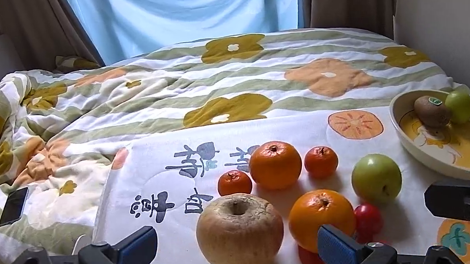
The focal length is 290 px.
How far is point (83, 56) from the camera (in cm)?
147.4
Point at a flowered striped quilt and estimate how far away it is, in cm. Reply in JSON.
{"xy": [49, 133], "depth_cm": 89.3}
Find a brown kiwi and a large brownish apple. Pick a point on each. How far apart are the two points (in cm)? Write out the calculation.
Brown kiwi: pixel (430, 110), depth ~ 34.8 cm
Large brownish apple: pixel (238, 228), depth ~ 22.2 cm
Offset in the image plane ~ 30.4 cm
Depth offset = 34.8 - 22.2 = 12.6 cm
Total distance = sqrt(offset in the image plane**2 + depth offset**2) = sqrt(30.4**2 + 12.6**2) = 32.9 cm
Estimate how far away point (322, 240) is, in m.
0.138
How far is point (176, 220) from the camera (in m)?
0.312
